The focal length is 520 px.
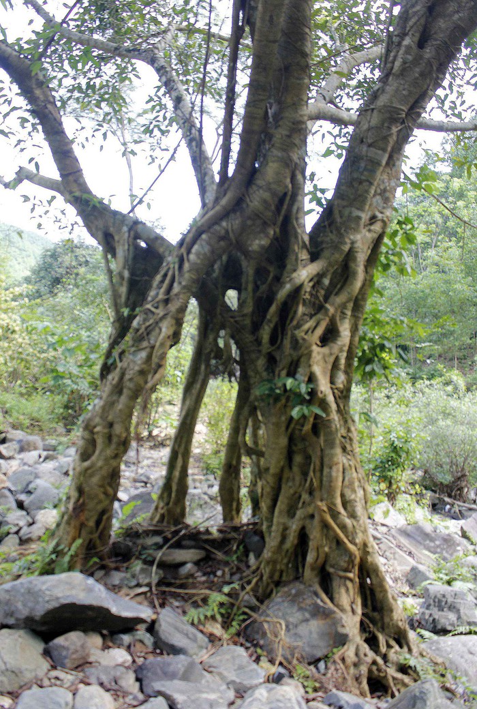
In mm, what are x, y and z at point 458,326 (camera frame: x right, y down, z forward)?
(7475, -936, 17562)

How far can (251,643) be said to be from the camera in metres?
3.32

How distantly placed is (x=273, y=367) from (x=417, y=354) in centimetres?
214

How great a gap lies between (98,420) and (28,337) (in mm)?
6689

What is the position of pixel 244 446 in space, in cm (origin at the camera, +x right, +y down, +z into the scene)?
(5, 73, 414)

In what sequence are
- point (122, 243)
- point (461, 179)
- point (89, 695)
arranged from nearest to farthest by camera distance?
point (89, 695)
point (122, 243)
point (461, 179)

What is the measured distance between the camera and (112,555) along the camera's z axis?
392cm

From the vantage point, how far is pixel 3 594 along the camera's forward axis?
2717 mm

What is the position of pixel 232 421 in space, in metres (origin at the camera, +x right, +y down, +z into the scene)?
(-0.06, 0.58, 4.46)

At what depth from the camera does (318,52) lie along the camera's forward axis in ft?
18.6

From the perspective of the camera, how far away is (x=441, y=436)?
926 cm

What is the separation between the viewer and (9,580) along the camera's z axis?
349 centimetres

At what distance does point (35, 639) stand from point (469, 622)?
3.09 metres

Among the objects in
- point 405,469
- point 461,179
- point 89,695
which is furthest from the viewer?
point 461,179

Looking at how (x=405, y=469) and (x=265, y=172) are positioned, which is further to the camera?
(x=405, y=469)

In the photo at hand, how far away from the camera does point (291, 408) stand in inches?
137

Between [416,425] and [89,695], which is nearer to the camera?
[89,695]

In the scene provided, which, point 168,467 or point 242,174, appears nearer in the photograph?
point 242,174

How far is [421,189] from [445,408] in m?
6.96

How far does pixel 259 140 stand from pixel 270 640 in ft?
10.8

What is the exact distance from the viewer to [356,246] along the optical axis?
3.63 m

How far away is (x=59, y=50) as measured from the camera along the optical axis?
4430 millimetres

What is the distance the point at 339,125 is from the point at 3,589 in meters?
4.89
